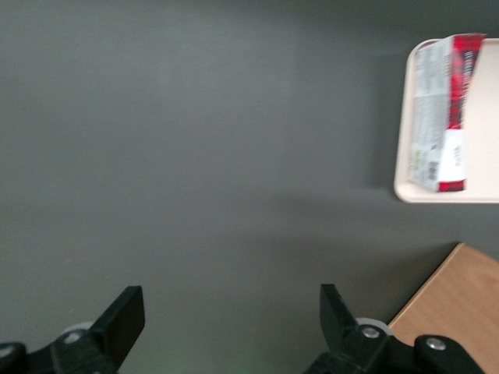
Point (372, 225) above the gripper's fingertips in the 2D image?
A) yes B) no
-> A) yes
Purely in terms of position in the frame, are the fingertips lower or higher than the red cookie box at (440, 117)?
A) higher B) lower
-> B) lower
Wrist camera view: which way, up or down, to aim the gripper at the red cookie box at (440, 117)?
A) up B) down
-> A) up
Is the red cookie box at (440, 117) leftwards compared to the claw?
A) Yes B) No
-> B) No
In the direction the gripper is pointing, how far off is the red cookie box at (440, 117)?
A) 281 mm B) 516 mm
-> A) 281 mm
